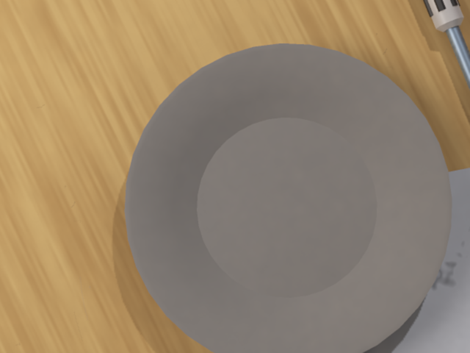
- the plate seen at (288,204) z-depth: 0.635 meters
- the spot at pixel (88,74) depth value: 0.646 meters
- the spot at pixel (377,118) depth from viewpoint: 0.630 meters
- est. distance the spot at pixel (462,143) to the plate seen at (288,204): 0.101 meters
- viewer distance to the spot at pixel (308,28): 0.648 meters
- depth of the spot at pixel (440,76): 0.646 meters
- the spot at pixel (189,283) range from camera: 0.623 meters
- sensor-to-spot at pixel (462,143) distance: 0.643 meters
